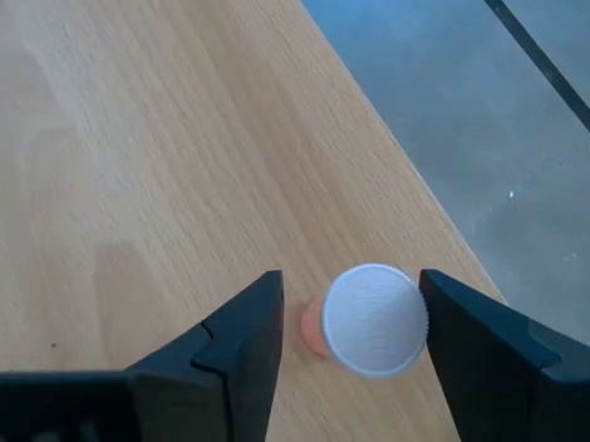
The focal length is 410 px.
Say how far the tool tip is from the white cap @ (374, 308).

About 1.5 cm straight-line.

